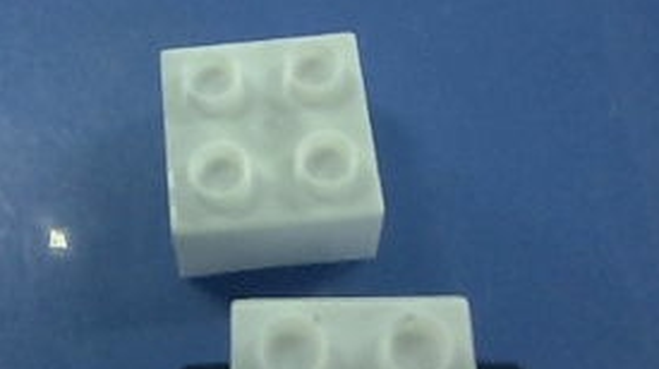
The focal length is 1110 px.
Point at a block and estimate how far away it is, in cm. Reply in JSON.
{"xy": [267, 118], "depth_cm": 17.2}
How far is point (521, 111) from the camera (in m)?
0.196
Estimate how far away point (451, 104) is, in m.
0.197
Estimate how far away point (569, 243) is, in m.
0.184
